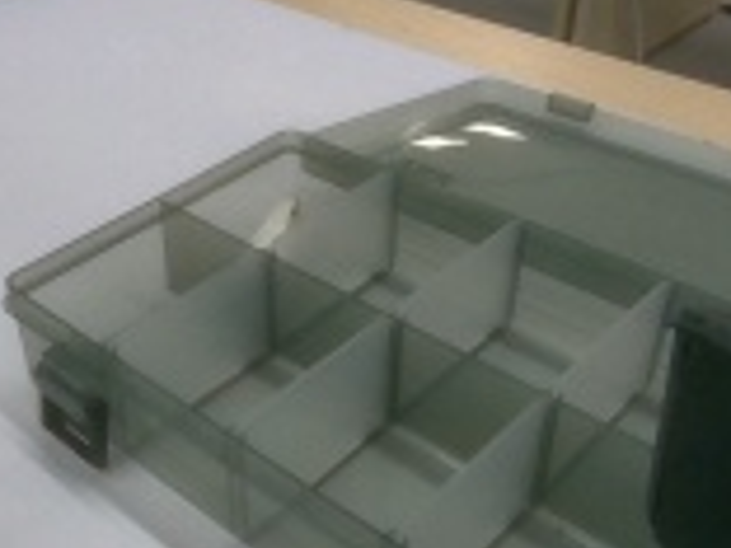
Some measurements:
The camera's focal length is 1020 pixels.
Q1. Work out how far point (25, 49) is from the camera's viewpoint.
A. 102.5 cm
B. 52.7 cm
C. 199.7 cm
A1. B.

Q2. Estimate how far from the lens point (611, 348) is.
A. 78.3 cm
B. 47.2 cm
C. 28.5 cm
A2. C.

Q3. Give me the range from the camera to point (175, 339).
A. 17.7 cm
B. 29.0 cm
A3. B.

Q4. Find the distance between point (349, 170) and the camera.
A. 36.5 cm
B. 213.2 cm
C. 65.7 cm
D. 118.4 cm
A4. A.

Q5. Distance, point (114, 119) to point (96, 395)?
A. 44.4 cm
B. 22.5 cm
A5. B.

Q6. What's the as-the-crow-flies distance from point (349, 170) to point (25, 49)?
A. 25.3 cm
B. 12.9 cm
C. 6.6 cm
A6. A.

